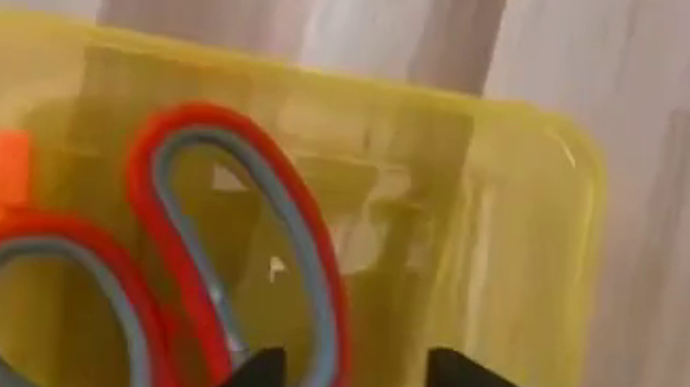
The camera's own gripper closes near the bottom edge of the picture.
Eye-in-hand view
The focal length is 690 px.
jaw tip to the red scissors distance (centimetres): 7.3
